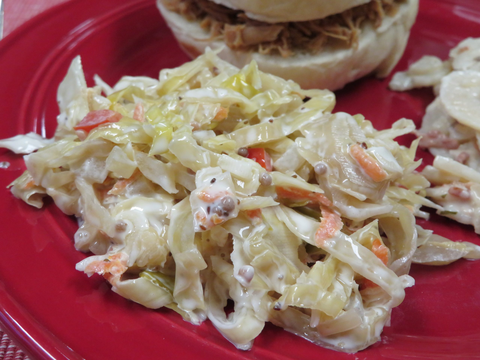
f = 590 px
gripper aperture needed for the orange carrot shred @ (367, 163)? Reply in plain English.
=> The real-world width of the orange carrot shred @ (367, 163) is close to 0.4cm.
What distance is the orange carrot shred @ (367, 163) from the camera at? Reply in plain English.
=> Measured from the camera, the orange carrot shred @ (367, 163) is 17.1cm away.
